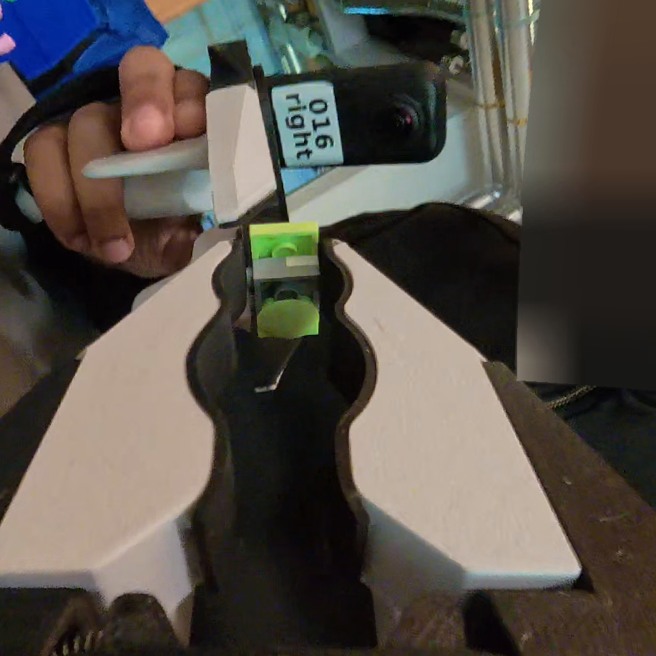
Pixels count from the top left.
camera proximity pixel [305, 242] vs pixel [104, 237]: pixel [305, 242]
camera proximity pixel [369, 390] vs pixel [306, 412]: pixel [369, 390]
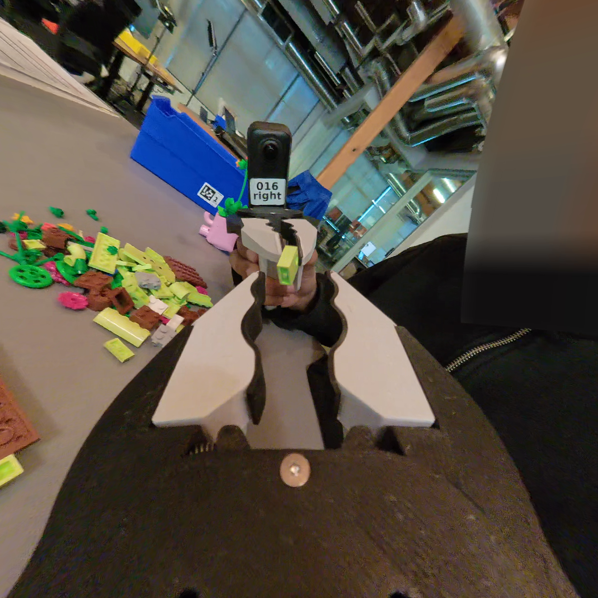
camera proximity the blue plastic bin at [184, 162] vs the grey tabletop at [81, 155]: grey tabletop
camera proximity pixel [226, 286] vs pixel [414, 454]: pixel [414, 454]
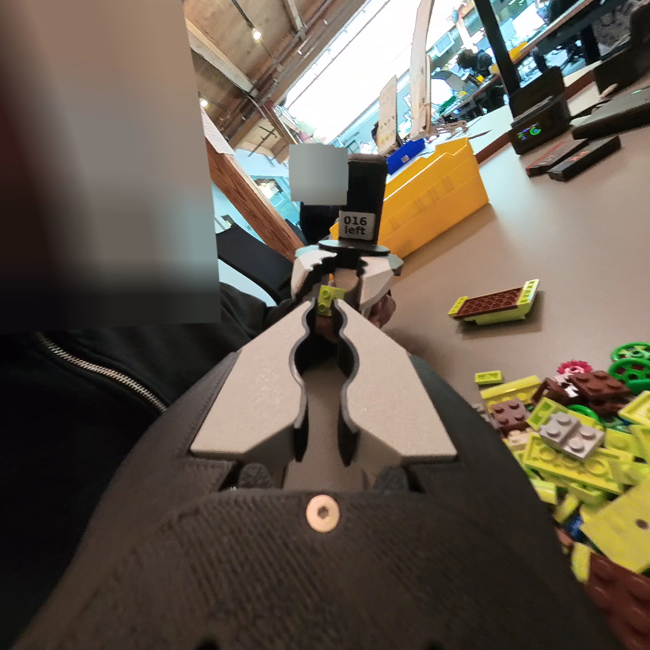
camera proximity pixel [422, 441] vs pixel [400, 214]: pixel [422, 441]
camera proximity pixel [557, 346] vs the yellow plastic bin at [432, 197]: pixel [557, 346]
